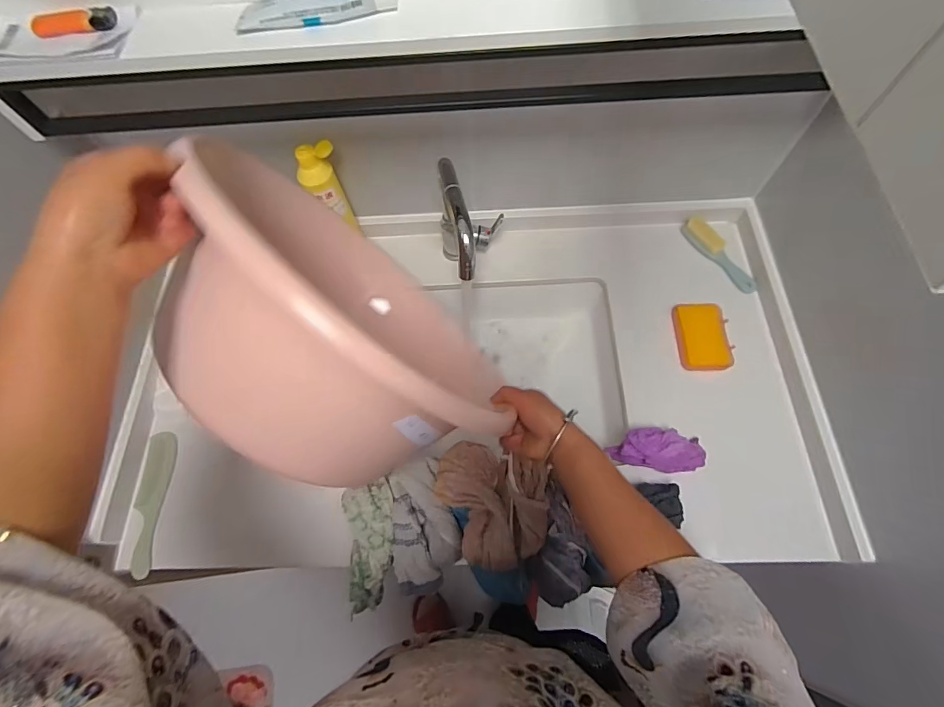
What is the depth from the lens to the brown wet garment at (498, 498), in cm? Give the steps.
Edges: (489, 447), (489, 570)
True span across the view ≈ 16.0 cm
Span in the image = 570 - 447 = 123 px
Focal length ≈ 430 px
Depth = focal length × true span / span in the image = 430 × 16.0 / 123 = 55.9 cm
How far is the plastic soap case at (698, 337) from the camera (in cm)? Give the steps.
Edges: (702, 303), (702, 371)
True span across the view ≈ 11.0 cm
Span in the image = 371 - 303 = 68 px
Depth = focal length × true span / span in the image = 430 × 11.0 / 68 = 69.6 cm
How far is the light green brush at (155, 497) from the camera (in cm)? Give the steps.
Edges: (168, 431), (133, 579)
True span across the view ≈ 23.0 cm
Span in the image = √((168 - 133)² + (579 - 431)²) = 152 px
Depth = focal length × true span / span in the image = 430 × 23.0 / 152 = 65.1 cm
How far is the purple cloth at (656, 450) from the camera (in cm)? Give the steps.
Edges: (607, 448), (703, 466)
True span across the view ≈ 14.2 cm
Span in the image = √((703 - 607)² + (466 - 448)²) = 98 px
Depth = focal length × true span / span in the image = 430 × 14.2 / 98 = 62.3 cm
